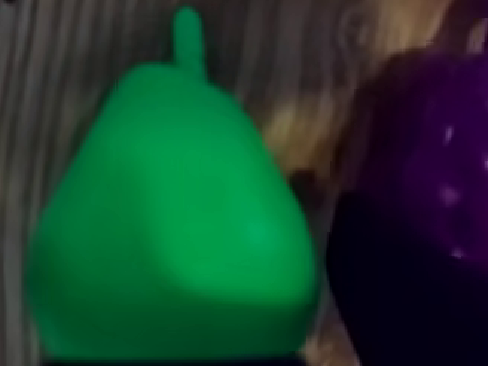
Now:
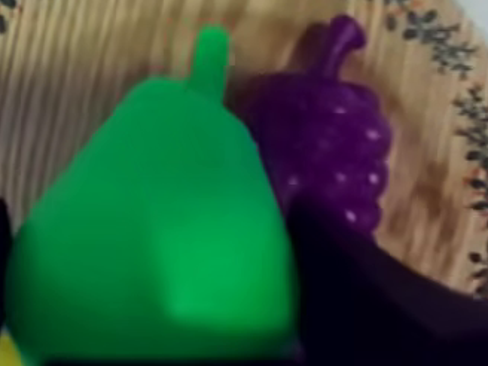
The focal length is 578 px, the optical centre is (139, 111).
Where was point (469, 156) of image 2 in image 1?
out of view
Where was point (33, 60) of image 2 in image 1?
[64, 40]
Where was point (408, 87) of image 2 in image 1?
out of view
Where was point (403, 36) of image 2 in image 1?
out of view
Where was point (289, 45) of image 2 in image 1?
[441, 15]
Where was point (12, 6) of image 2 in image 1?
out of view
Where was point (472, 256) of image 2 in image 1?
out of view
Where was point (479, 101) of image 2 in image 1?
out of view
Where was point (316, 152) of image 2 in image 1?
out of view
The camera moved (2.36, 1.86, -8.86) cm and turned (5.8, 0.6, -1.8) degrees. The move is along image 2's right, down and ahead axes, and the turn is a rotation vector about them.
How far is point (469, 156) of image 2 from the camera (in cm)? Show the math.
Same point in image 1: out of view, so can't triangulate
Estimated depth ~ 24.2 cm
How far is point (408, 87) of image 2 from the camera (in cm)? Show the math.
Same point in image 1: out of view, so can't triangulate
Estimated depth ~ 24.2 cm
